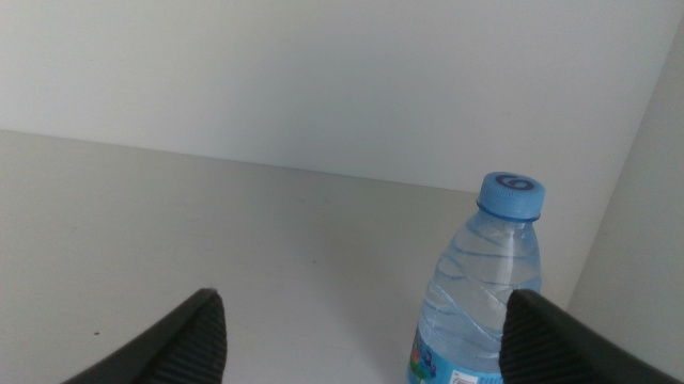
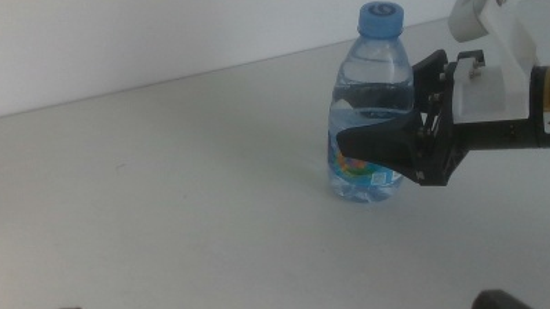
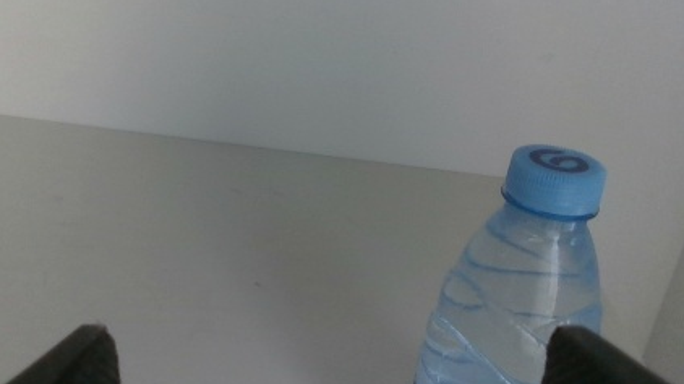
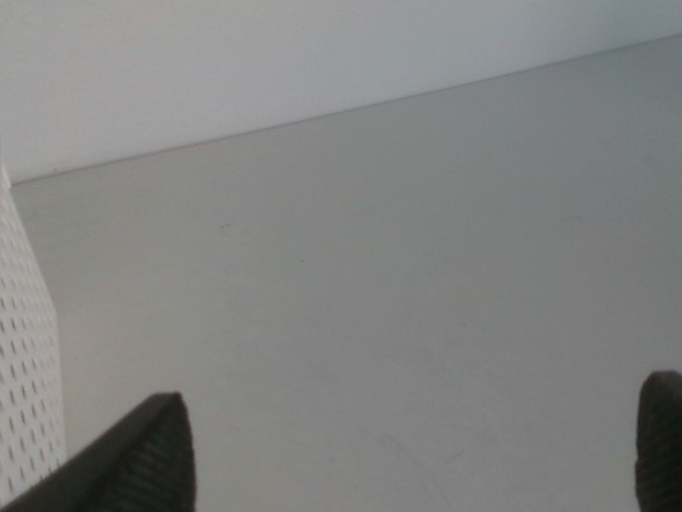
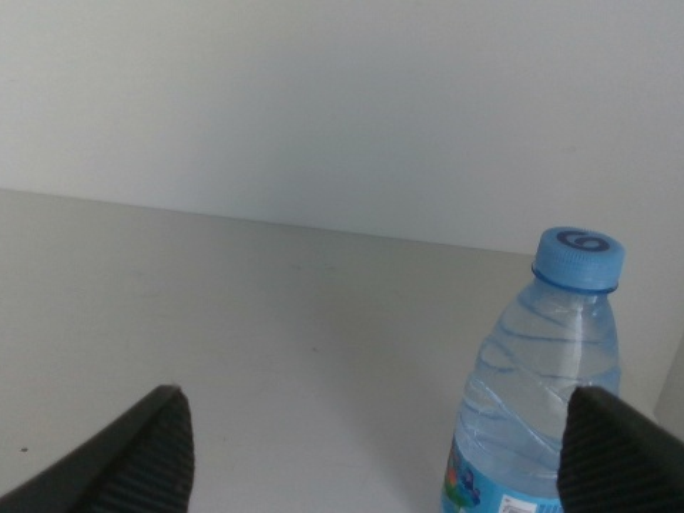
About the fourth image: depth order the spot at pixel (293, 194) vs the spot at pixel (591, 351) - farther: spot at pixel (293, 194)
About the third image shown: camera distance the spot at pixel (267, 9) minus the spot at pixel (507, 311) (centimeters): 34.2
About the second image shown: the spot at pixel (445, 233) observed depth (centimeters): 52.0
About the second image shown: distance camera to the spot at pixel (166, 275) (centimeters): 49.1
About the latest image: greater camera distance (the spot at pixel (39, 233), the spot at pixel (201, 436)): spot at pixel (39, 233)
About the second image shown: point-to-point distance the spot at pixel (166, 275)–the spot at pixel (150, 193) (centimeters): 9.7
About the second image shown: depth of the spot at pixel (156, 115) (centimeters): 65.6
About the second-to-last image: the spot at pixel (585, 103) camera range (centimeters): 70.0
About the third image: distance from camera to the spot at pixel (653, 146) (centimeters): 65.2
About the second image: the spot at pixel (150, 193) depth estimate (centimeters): 56.2
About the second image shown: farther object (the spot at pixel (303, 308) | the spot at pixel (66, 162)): spot at pixel (66, 162)
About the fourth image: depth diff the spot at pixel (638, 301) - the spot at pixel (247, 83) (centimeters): -15.4
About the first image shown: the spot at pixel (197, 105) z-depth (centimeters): 62.7
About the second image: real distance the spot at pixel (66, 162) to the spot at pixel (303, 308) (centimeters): 28.1
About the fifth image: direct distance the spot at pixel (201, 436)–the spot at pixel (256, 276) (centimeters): 19.9
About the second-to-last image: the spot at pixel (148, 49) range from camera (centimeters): 61.4
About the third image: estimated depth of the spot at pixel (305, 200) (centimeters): 57.1
